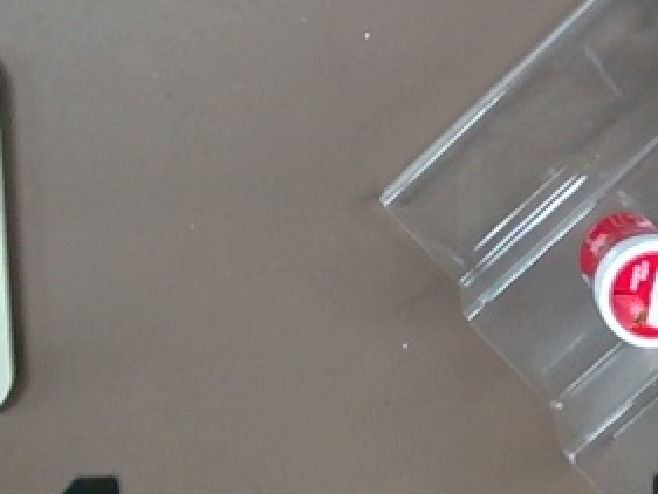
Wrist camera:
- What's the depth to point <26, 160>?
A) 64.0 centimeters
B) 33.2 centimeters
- A
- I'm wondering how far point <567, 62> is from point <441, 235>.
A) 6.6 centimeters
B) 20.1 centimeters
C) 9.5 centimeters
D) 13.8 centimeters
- D
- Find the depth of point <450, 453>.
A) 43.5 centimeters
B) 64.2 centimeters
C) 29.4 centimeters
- B
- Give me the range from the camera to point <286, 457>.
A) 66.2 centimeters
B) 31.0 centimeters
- A
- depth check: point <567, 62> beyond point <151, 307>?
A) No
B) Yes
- A
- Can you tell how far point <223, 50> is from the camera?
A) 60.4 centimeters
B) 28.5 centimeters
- A
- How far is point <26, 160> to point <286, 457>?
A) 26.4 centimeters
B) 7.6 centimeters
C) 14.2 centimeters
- A
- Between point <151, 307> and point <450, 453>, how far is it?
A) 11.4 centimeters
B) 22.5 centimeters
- B
